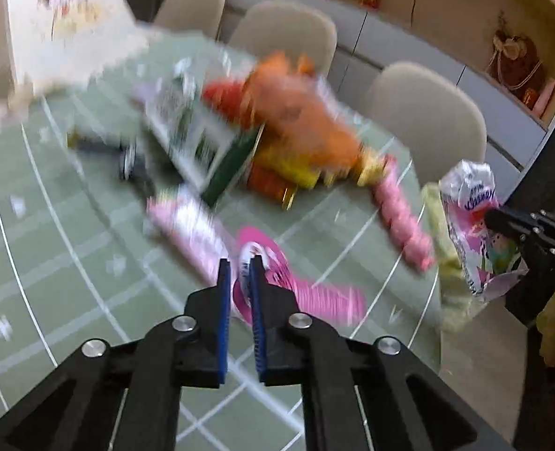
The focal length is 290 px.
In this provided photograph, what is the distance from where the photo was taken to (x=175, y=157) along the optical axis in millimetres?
231

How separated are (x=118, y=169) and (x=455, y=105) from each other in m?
0.762

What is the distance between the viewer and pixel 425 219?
0.331 meters

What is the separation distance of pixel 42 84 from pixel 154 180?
230 mm

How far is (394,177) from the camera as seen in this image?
12.38 inches

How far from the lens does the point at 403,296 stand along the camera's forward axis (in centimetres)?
24.0

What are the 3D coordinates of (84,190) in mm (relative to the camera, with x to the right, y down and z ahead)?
(-164, -27, 204)

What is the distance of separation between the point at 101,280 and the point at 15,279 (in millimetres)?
70

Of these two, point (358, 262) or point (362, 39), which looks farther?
point (362, 39)

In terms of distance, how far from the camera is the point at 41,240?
0.533ft

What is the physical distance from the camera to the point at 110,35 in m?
0.371

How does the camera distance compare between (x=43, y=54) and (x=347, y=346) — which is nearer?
(x=347, y=346)

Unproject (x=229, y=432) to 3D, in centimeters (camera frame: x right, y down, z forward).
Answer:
(-2.2, 12.1, 13.4)

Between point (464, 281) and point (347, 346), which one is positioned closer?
point (347, 346)

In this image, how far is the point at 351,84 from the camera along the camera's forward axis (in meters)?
1.031

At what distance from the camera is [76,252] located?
16.9cm

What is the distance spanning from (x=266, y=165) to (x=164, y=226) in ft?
0.343

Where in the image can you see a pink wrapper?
(301, 289)
